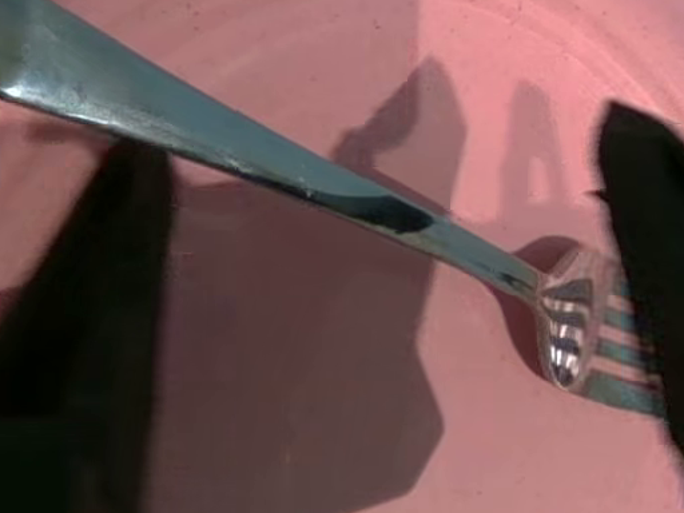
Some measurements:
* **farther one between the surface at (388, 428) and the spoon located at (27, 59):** The surface at (388, 428)
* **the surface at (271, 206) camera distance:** 5.3 inches
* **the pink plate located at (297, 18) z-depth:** 5.2 inches
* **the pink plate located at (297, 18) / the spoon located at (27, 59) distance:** 2.0 inches
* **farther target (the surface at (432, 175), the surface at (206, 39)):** The surface at (432, 175)
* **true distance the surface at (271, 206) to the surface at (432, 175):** 1.2 inches
